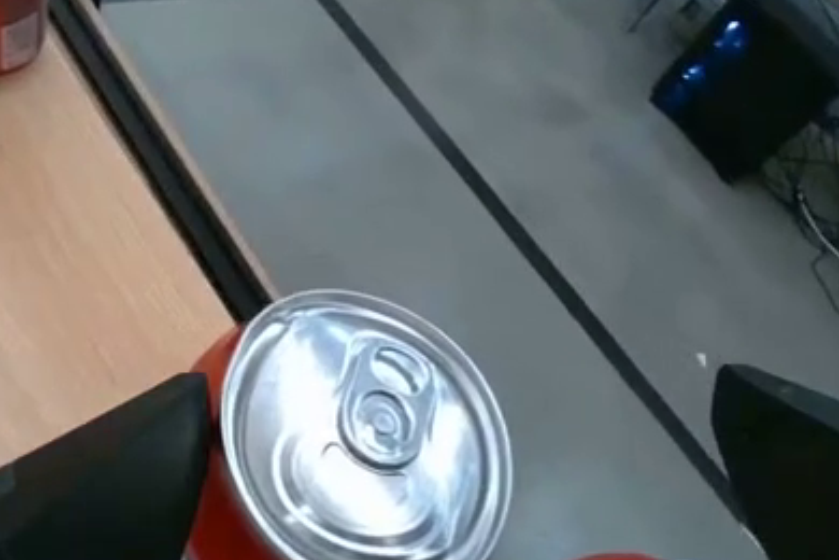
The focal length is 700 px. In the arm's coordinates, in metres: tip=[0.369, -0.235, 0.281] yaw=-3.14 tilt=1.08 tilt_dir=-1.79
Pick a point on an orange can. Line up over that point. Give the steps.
Orange can: at (356, 449)
Spot straight below the gripper: (432, 442)
Offset right in the image ≈ -0.014 m
Offset up in the image ≈ -0.004 m
Image right, in the arm's axes = (cos(yaw), sin(yaw)) = (cos(-3.14), sin(-3.14)) = (-1.000, -0.002)
Image up, in the arm's axes = (-sin(yaw), cos(yaw)) = (0.002, -1.000)
Move = offset right · image right + offset up · image up = -0.014 · (-1.000, -0.002) + (-0.004) · (0.002, -1.000) = (0.014, 0.004) m
Target = tip + move = (0.369, -0.235) + (0.014, 0.004) = (0.383, -0.231) m
Length of the move = √(0.014² + 0.004²) = 0.015 m
Already lined up (within 0.02 m)? 0.015 < 0.02, so yes
